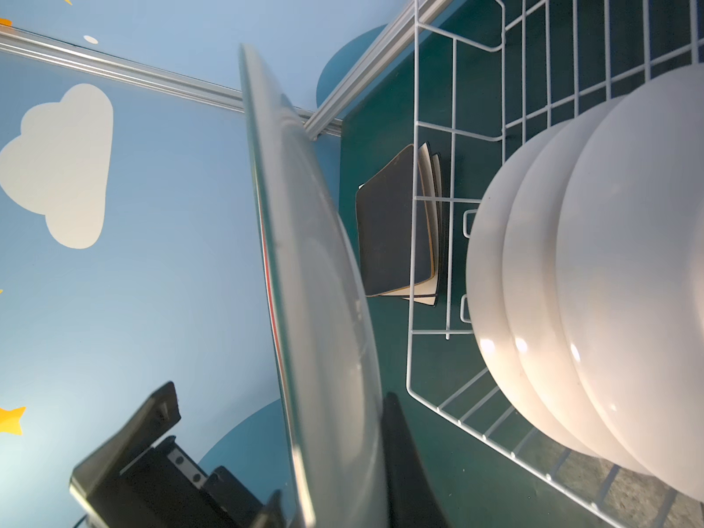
dist the spot at pixel (128, 361) to the spot at pixel (36, 499)?
(A) 10.0 inches
(B) 17.3 inches
A
Does the spot at pixel (35, 168) or the spot at pixel (523, 490) sit farther from the camera?
(A) the spot at pixel (523, 490)
(B) the spot at pixel (35, 168)
B
What is the direct line distance between the spot at pixel (122, 484) and the spot at pixel (487, 288)?
(A) 10.0 inches
(B) 21.4 inches
(C) 2.2 inches
(D) 4.7 inches
A
